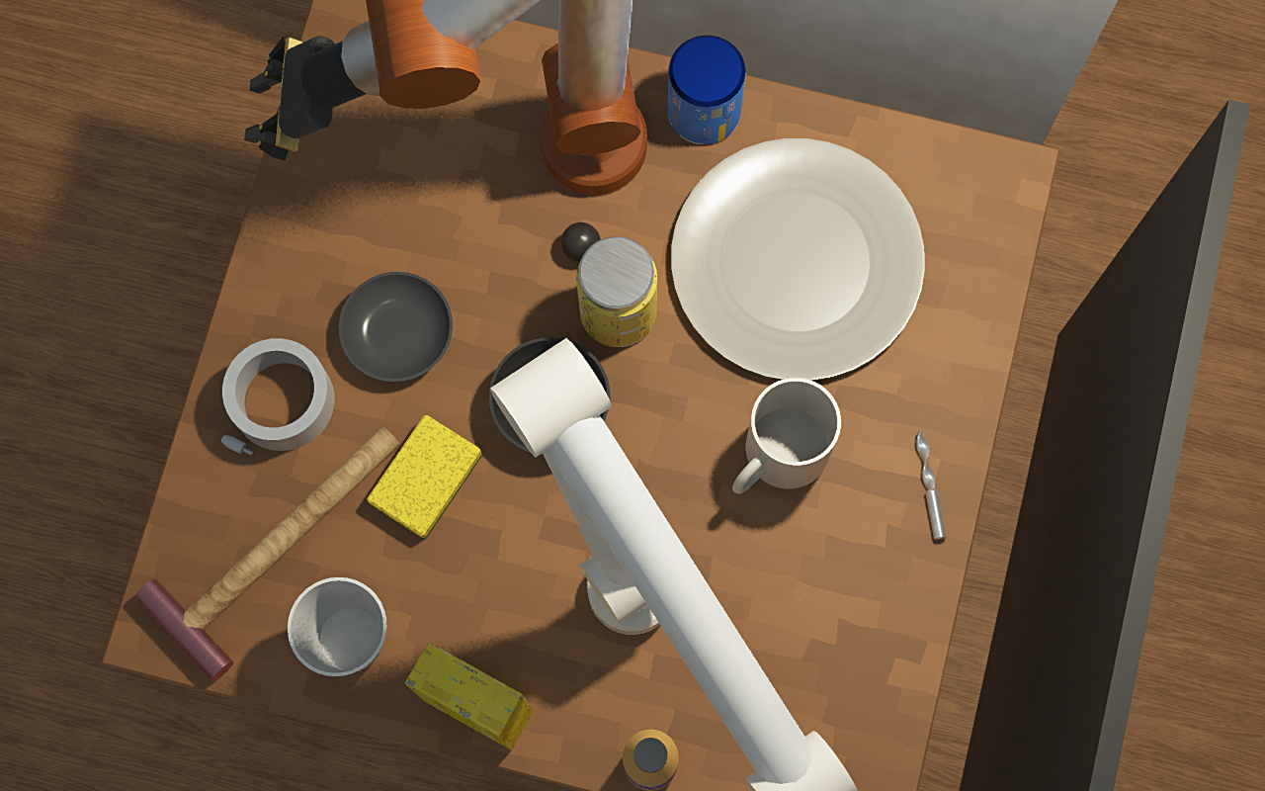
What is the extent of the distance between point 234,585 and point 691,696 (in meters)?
0.44

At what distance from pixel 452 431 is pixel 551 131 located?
1.037 feet

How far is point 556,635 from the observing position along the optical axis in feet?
6.42

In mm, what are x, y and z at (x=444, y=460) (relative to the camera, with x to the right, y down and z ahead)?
(-181, 62, 1972)

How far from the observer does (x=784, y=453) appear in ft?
6.54

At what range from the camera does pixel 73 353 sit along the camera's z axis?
2.68 m

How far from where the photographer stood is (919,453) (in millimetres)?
1990

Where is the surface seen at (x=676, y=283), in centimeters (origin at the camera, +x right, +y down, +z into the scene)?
(4.3, -11.0, 202.1)

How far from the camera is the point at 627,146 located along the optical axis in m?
2.04

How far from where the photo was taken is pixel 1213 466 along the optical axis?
2634 millimetres

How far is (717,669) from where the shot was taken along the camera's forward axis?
1626mm

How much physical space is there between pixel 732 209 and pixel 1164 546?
0.89m

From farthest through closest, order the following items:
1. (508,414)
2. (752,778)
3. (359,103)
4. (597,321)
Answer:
(359,103) > (597,321) > (752,778) > (508,414)

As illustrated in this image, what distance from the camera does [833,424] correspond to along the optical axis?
192.5 cm

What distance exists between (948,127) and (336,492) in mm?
711

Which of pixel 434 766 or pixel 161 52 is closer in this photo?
pixel 434 766
